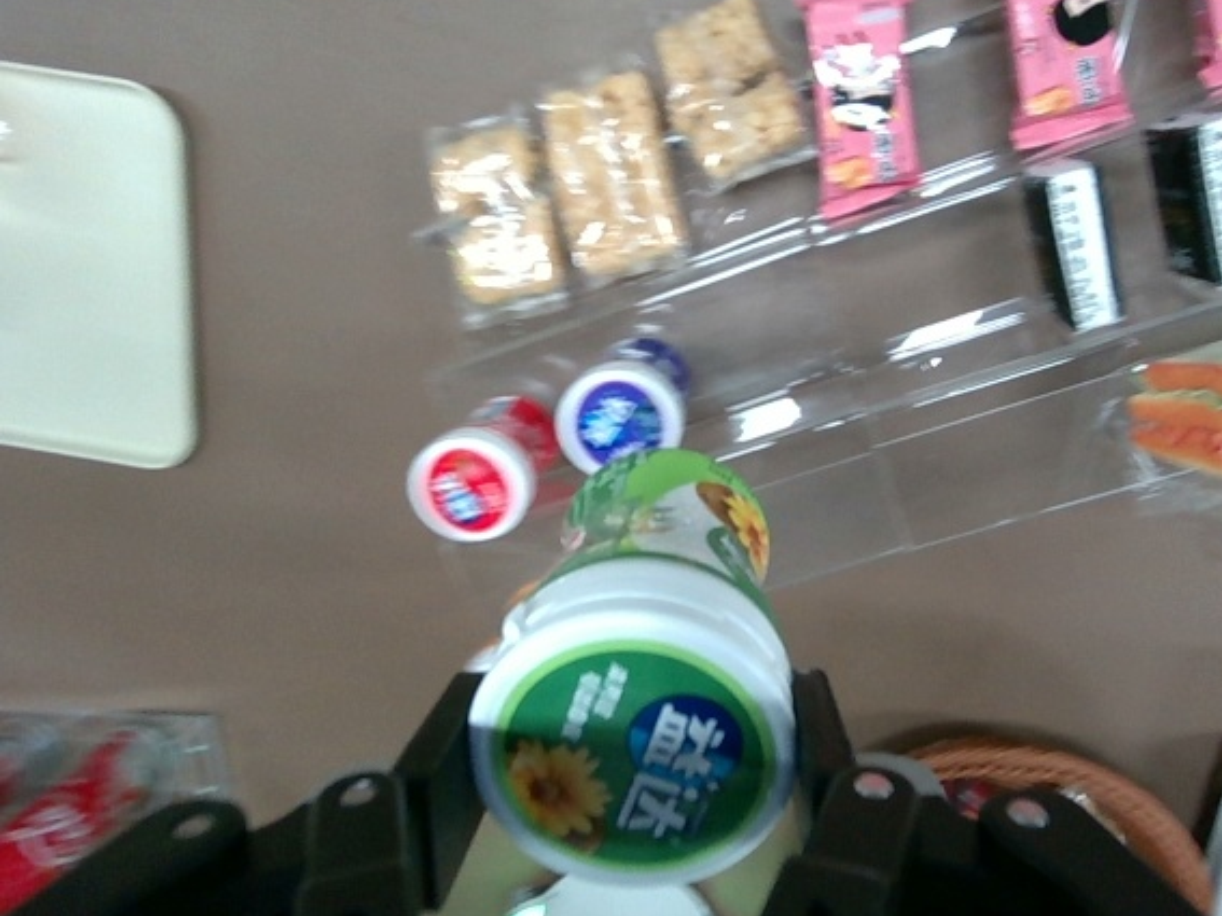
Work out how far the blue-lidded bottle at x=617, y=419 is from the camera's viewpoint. Approximately 38.7 cm.
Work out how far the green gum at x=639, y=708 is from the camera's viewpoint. Approximately 13.2 cm.
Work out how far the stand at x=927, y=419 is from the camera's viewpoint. Approximately 54.4 cm.
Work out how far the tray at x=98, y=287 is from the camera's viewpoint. Approximately 57.3 cm.
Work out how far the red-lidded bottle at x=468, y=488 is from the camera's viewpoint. Approximately 40.4 cm.
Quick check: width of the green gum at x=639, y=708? roughly 5.0 cm
